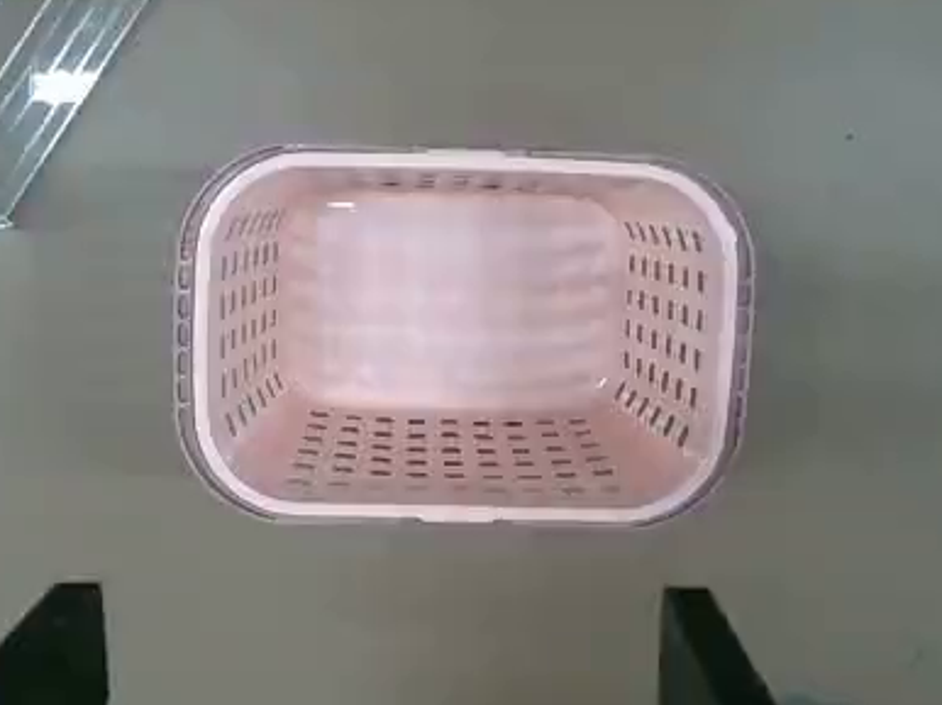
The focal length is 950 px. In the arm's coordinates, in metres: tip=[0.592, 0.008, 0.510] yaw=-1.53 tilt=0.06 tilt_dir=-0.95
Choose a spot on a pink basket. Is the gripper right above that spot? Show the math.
Pink basket: at (460, 157)
Where the gripper would land: (400, 299)
Gap right in the picture ≈ 0.032 m
Gap up in the picture ≈ 0.090 m
Picture right, in the arm's axes = (cos(yaw), sin(yaw)) = (cos(-1.53), sin(-1.53)) = (0.041, -0.999)
Picture up, in the arm's axes = (-sin(yaw), cos(yaw)) = (0.999, 0.041)
Move = gap right · picture right + gap up · picture up = 0.032 · (0.041, -0.999) + 0.090 · (0.999, 0.041) = (0.091, -0.028) m
New position = tip + move = (0.592, 0.008) + (0.091, -0.028) = (0.683, -0.020) m
Distance to move = √(0.091² + (-0.028)²) = 0.095 m
Lined up (within 0.02 m)? 0.095 ≥ 0.02, so no
